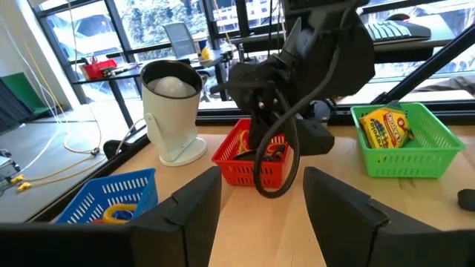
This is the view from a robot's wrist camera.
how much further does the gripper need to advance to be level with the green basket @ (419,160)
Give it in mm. 188 mm
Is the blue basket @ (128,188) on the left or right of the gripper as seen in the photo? Left
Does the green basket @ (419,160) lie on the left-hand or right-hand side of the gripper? Right
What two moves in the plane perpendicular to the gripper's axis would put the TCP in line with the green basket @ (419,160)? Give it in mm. 227 mm right / 82 mm down
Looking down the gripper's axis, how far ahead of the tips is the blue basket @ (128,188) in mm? 235 mm
